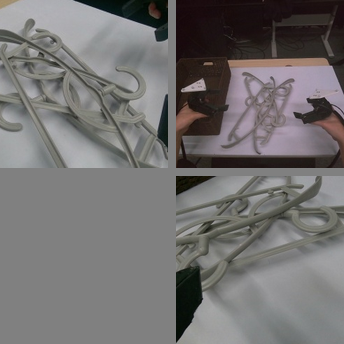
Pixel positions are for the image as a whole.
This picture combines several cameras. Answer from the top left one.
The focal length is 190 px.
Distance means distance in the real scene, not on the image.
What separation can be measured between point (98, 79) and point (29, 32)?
0.224 m

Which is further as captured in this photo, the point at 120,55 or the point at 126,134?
the point at 120,55

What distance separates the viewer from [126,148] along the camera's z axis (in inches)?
10.05

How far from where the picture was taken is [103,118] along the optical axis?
0.286 meters

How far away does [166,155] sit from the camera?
0.909 ft

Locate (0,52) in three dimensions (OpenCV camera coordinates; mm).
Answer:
(-150, -57, 327)

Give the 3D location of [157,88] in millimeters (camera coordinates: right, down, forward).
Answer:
(141, 10, 407)

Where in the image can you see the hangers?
(55,74)

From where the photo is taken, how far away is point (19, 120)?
273mm

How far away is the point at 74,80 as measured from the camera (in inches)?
14.38

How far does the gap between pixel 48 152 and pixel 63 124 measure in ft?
0.170

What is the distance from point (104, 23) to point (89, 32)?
0.074m

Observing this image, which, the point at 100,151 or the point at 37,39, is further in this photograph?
the point at 37,39

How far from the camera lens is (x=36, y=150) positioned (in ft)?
0.815

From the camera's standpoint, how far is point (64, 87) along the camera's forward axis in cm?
29.6

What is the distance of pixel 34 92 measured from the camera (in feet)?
1.050

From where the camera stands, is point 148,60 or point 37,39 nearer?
point 37,39

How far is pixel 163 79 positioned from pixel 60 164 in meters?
0.295
